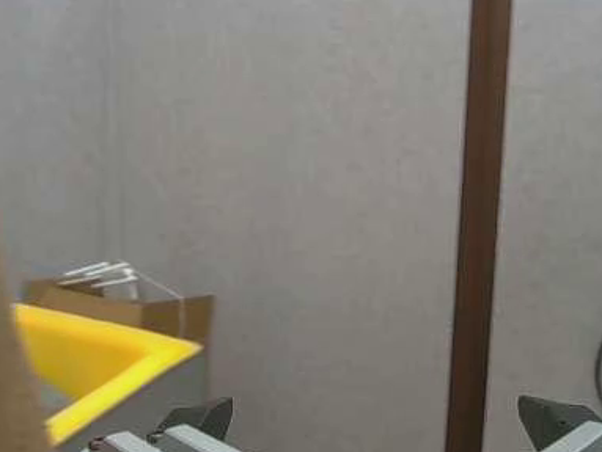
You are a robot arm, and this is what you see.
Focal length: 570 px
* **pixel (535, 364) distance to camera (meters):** 1.35
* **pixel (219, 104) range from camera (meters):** 1.88
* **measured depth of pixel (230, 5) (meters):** 1.85
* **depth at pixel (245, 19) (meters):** 1.82
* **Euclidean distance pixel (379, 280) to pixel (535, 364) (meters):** 0.46
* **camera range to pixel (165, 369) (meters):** 1.29
